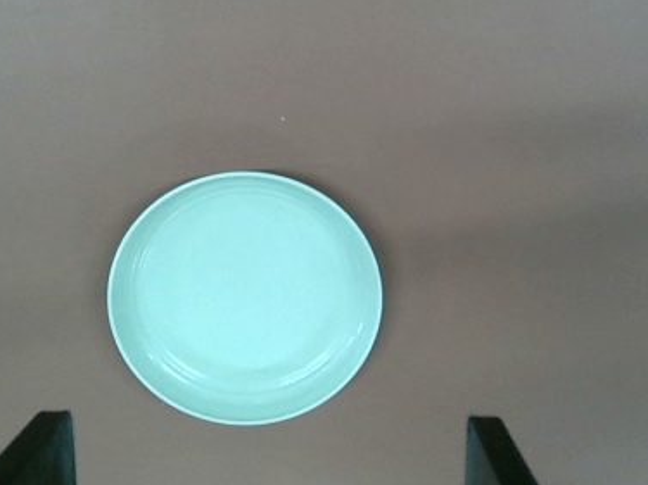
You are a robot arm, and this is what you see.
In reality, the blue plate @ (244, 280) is 197 mm wide.
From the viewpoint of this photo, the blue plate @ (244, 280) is 501 mm away.
